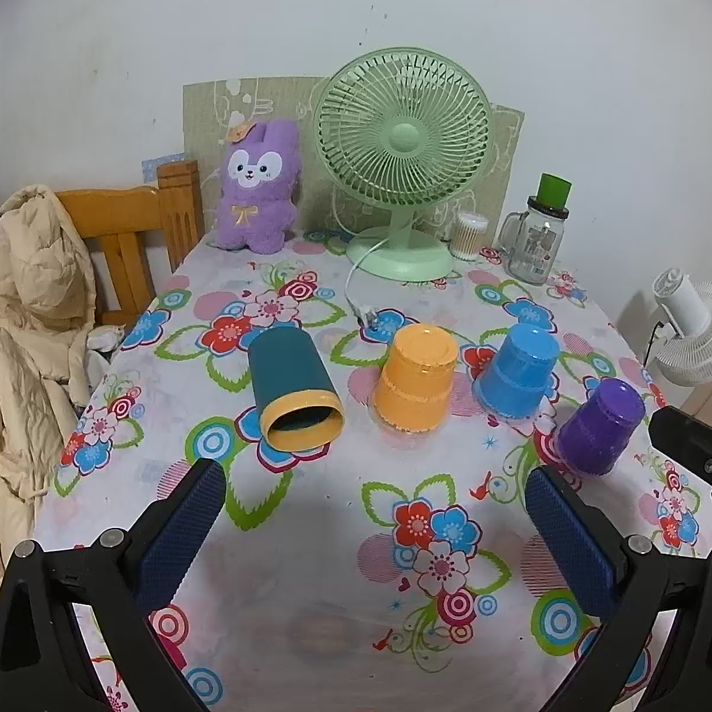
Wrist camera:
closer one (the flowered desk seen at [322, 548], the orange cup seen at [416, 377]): the flowered desk
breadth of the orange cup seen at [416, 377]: 6 centimeters
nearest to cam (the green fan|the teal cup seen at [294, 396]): the teal cup
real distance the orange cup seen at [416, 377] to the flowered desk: 15 centimeters
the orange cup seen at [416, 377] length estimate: 9 centimeters
